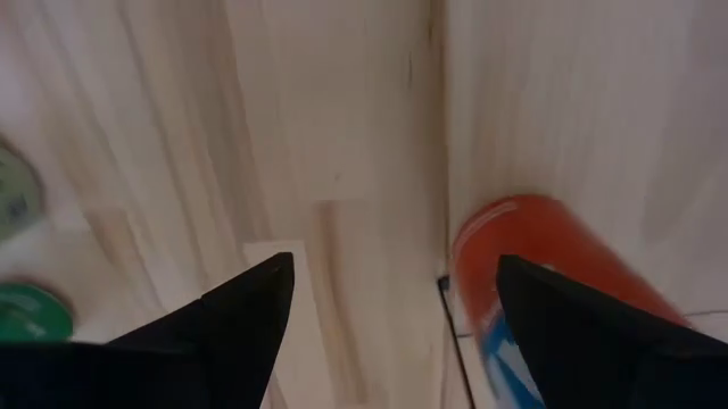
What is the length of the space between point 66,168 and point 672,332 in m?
0.283

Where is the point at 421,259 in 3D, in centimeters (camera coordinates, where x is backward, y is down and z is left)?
(-25.1, 3.5, -3.7)

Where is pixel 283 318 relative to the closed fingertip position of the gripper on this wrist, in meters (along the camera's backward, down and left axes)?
(0.013, 0.010, 0.032)

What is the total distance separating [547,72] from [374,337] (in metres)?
0.216

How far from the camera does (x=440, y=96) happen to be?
201mm

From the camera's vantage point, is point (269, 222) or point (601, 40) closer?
point (601, 40)

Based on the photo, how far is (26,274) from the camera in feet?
0.829

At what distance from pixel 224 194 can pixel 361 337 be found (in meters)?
0.148

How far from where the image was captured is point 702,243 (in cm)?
19.5

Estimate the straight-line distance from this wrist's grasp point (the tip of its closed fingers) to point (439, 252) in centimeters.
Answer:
14.4

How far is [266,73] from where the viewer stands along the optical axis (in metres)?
0.195

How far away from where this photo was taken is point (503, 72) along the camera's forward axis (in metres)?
0.153

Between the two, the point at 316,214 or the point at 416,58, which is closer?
the point at 416,58

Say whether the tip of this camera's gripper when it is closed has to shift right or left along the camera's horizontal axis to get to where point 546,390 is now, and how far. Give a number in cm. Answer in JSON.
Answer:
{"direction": "right", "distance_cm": 3.1}

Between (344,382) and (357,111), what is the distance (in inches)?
8.84

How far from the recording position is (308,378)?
30.5 cm

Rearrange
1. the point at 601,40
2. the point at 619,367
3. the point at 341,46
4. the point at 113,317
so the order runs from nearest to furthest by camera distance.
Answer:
the point at 619,367, the point at 601,40, the point at 341,46, the point at 113,317

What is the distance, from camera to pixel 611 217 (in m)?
0.186

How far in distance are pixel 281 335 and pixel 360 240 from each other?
0.149m

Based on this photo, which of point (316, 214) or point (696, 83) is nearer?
point (696, 83)

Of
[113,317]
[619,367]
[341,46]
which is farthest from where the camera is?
[113,317]

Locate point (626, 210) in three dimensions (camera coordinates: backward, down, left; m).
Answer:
(-0.185, 0.001, -0.131)

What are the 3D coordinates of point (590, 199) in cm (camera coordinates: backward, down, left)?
(-18.1, -0.4, -11.1)

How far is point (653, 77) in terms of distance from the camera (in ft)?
0.508

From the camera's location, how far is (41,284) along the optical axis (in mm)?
257

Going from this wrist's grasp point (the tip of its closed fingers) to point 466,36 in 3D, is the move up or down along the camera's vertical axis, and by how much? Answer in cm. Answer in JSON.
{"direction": "up", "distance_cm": 8.8}

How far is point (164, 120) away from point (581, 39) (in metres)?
0.210
